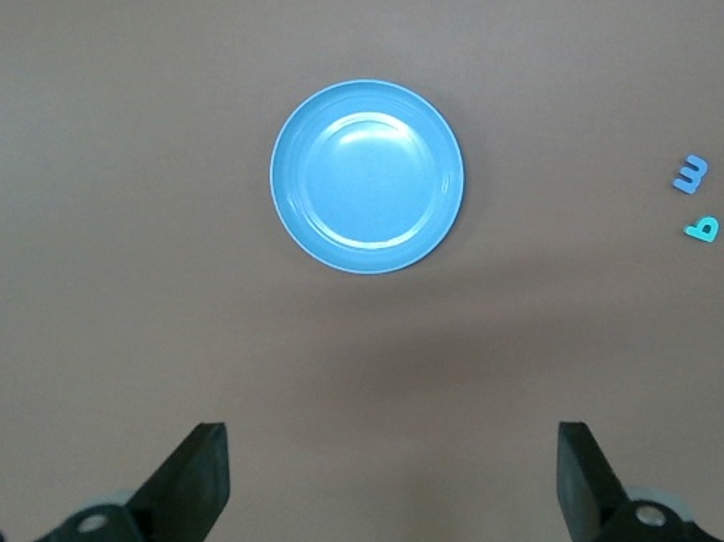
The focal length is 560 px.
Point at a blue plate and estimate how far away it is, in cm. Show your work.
Position in the image: (365, 178)
Edge pixels: (298, 108), (436, 245)
Span in pixels = √((436 − 298)² + (245 − 108)²) = 194 px
Physical span ≈ 19.9 cm
Depth = focal length × physical span / span in pixels = 560 × 19.9 / 194 = 57.4 cm
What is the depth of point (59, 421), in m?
0.639
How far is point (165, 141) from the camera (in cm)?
59.1
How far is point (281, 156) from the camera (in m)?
0.572
